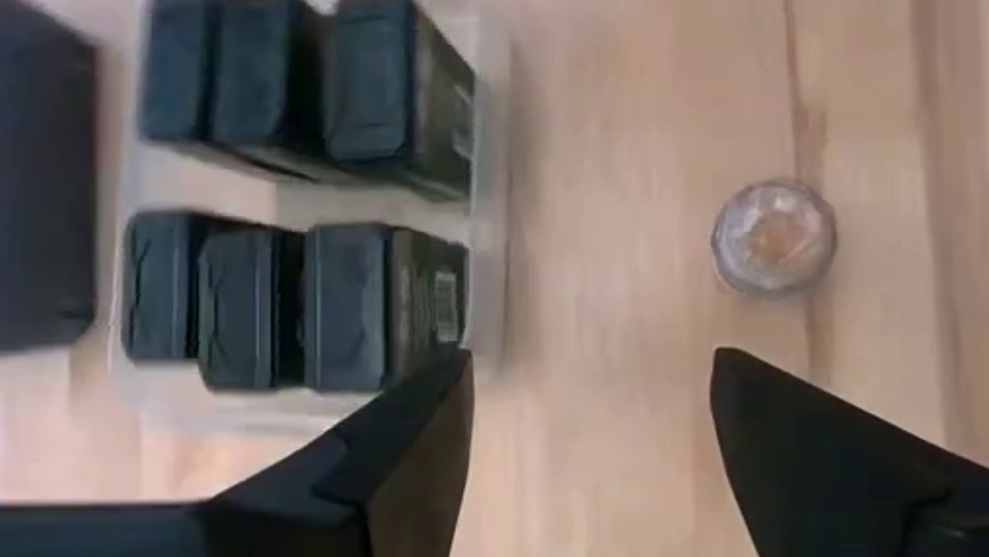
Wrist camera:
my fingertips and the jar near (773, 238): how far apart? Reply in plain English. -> roughly 138mm
